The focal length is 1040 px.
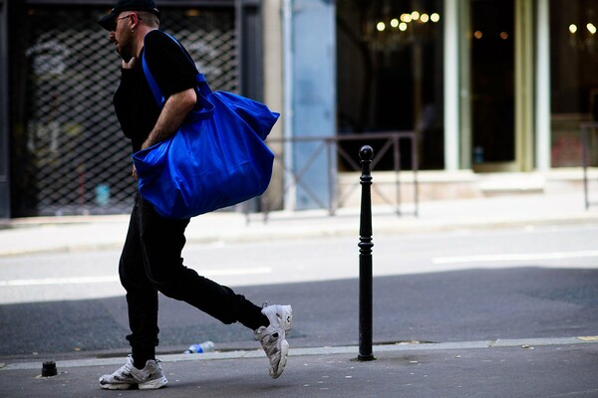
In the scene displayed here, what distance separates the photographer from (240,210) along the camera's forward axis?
16031 mm

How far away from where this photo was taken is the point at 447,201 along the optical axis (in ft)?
53.8

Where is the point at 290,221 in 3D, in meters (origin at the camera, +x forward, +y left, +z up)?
(14.55, 0.12, -0.31)

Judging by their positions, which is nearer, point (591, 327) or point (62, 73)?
point (591, 327)

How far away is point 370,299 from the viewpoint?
18.6ft

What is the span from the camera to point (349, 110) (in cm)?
1650

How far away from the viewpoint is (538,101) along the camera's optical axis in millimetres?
17219

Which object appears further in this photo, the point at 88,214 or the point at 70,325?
the point at 88,214

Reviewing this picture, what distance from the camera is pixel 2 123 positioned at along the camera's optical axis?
15.3 meters

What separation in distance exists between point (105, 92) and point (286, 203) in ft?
10.7

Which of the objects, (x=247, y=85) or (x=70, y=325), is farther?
(x=247, y=85)

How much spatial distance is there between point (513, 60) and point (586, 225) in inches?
190

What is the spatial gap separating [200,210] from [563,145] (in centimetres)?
1335

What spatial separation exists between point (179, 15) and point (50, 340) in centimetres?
951

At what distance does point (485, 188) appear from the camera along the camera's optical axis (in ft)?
54.5

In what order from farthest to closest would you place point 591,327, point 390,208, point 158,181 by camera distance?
point 390,208 → point 591,327 → point 158,181

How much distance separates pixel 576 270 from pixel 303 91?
7.40m

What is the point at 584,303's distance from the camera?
25.6ft

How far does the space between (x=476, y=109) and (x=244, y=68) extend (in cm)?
401

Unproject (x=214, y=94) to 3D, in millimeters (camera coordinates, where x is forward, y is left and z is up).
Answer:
(4945, 400, 499)

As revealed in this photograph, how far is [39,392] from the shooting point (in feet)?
17.1

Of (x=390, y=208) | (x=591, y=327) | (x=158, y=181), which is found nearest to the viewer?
(x=158, y=181)

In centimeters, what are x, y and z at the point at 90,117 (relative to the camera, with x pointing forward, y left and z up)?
(1593, 319, 124)
